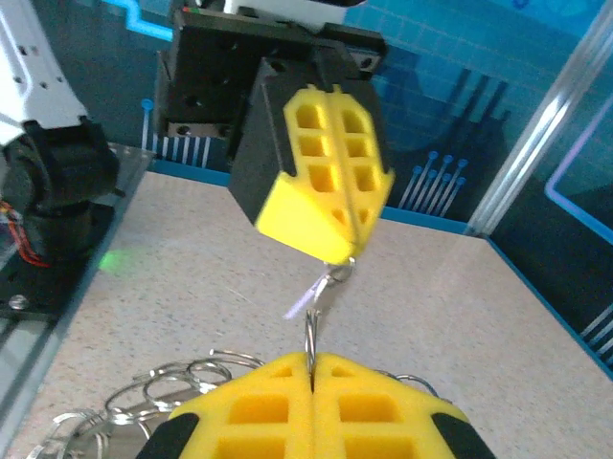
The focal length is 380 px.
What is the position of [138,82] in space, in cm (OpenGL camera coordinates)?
(-28.5, 25.3, -62.5)

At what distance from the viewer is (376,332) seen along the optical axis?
473 mm

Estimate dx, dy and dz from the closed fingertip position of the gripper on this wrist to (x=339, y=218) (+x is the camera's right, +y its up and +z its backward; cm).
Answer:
(1.0, 4.0, -4.4)

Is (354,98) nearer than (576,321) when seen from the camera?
Yes

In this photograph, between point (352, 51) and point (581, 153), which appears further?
point (581, 153)

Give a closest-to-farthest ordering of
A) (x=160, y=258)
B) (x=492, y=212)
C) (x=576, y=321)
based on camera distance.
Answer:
(x=160, y=258)
(x=576, y=321)
(x=492, y=212)

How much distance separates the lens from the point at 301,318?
1.485 ft

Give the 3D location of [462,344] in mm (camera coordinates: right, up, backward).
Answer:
(208, -150, -502)

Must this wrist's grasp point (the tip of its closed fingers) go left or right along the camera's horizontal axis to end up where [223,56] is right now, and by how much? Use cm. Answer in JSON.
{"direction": "left", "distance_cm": 3.2}

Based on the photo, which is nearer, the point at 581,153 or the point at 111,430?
the point at 111,430

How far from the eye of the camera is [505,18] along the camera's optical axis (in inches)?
25.46

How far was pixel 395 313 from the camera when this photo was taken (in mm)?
515

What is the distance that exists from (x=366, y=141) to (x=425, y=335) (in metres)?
0.411

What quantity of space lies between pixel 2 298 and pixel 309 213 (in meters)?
0.362

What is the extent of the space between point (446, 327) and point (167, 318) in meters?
0.369

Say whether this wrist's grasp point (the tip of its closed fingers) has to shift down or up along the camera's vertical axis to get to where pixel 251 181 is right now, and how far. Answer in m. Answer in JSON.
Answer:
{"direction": "up", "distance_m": 0.055}

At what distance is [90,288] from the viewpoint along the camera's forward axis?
396 millimetres

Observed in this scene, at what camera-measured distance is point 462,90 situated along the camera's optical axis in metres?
0.707

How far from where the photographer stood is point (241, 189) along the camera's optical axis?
153mm

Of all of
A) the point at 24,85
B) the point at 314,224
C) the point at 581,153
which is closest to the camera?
the point at 314,224

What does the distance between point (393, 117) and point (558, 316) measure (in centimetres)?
46.9

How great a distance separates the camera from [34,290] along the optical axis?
36.4 centimetres

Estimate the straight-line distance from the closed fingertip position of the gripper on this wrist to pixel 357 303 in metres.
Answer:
0.425

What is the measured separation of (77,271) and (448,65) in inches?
26.46

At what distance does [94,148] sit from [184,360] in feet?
0.728

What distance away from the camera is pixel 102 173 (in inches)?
14.22

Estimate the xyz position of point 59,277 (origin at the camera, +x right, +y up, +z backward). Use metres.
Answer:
(-0.257, -0.046, -0.385)
